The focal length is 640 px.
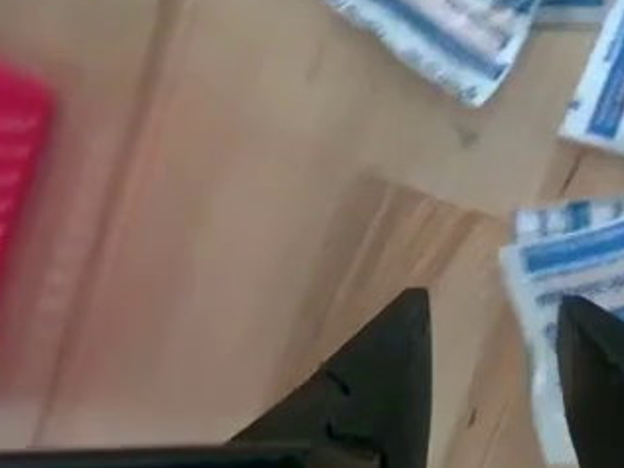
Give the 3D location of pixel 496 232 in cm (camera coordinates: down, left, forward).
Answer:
(0.0, -4.1, 13.8)

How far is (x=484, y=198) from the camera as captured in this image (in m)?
0.138

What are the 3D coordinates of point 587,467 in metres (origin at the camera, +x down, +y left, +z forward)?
(0.034, -0.039, 0.087)

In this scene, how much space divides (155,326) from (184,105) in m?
0.055

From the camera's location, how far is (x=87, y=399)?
0.177 m

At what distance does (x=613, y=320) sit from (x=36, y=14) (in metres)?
0.158

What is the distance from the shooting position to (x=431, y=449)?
0.146m

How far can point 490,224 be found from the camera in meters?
0.138

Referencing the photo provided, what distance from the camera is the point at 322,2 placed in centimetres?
14.9

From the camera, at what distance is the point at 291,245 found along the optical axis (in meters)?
0.155

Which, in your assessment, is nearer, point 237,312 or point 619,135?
point 619,135

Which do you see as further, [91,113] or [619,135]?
[91,113]

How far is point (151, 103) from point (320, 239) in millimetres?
54

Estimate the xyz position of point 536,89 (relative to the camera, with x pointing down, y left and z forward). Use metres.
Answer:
(-0.032, -0.049, 0.132)

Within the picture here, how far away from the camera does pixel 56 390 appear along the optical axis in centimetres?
18.0

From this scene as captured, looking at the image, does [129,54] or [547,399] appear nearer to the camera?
[547,399]

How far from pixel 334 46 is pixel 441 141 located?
33mm

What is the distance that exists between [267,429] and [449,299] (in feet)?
0.279

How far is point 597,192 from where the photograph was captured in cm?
12.9

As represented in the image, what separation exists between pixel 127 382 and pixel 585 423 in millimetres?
120

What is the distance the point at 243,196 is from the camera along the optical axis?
15.9cm
